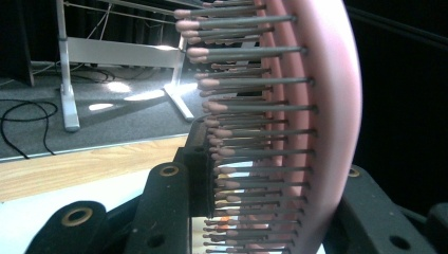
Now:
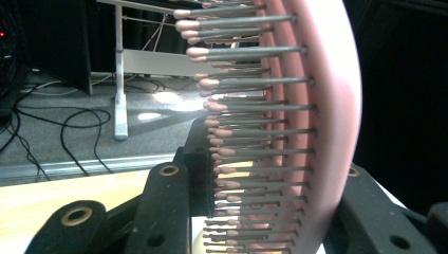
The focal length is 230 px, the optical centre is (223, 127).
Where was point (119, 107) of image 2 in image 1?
[67, 98]
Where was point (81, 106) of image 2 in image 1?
[21, 98]
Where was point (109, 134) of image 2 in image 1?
[59, 127]
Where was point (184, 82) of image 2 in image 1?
[134, 71]
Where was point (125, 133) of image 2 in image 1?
[77, 125]
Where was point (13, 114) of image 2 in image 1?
out of view
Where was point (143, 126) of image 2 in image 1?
[95, 117]
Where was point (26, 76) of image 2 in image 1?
out of view
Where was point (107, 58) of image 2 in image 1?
[46, 47]
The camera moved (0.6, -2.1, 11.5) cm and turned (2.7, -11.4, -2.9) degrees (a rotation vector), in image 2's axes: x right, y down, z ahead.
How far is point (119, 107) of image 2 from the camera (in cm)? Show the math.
In image 1: (67, 98)
Lens distortion: small
Corrected for the turn = (67, 98) rotated by (-2.7, 11.4, 2.9) degrees = (128, 105)
Parallax in x = 128 − 119 = 9 px, too small to triangulate
Estimated depth ≈ 150.5 cm
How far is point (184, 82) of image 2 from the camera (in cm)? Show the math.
In image 1: (134, 71)
Lens distortion: small
Corrected for the turn = (134, 71) rotated by (-2.7, 11.4, 2.9) degrees = (187, 82)
Parallax in x = 187 − 184 = 3 px, too small to triangulate
Estimated depth ≈ 213.2 cm
